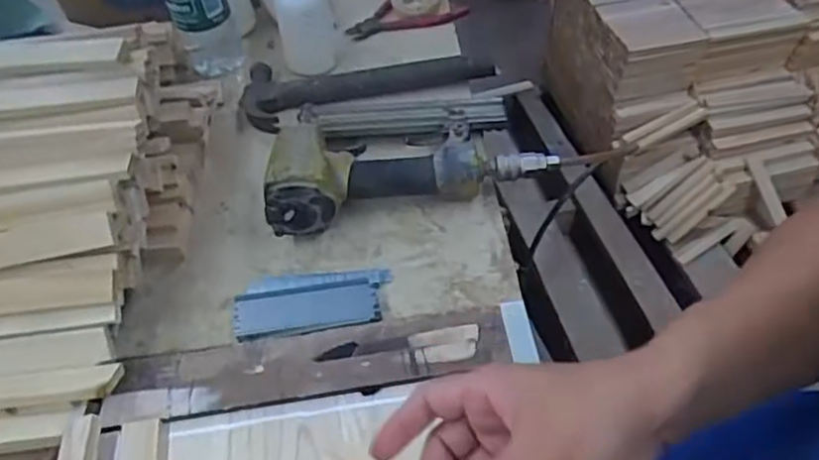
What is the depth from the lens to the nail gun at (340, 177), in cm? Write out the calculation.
Edges: (270, 155), (506, 124)
Actual span across the line of sight ≈ 22.9 cm
Apparent span = √((506 − 270)² + (155 − 124)²) = 238 px
Focal length ≈ 650 px
Depth = focal length × actual span / apparent span = 650 × 22.9 / 238 = 62.5 cm
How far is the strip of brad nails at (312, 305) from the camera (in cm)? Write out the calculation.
Edges: (234, 300), (390, 281)
Actual span across the line of sight ≈ 13.3 cm
Apparent span = √((390 − 234)² + (300 − 281)²) = 157 px
Depth = focal length × actual span / apparent span = 650 × 13.3 / 157 = 55.1 cm
